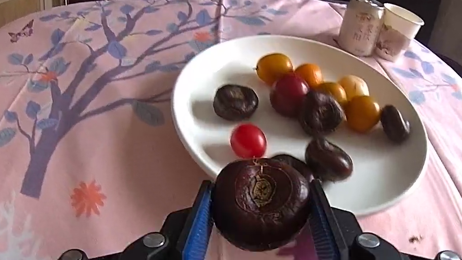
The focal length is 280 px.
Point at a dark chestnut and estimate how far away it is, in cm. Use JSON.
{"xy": [259, 209], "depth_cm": 10.5}
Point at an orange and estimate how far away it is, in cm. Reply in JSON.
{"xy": [363, 110], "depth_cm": 26.1}
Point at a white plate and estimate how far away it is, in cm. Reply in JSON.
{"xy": [388, 170], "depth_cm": 24.3}
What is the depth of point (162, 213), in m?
0.190
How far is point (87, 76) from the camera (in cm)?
28.9
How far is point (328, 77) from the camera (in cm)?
34.7
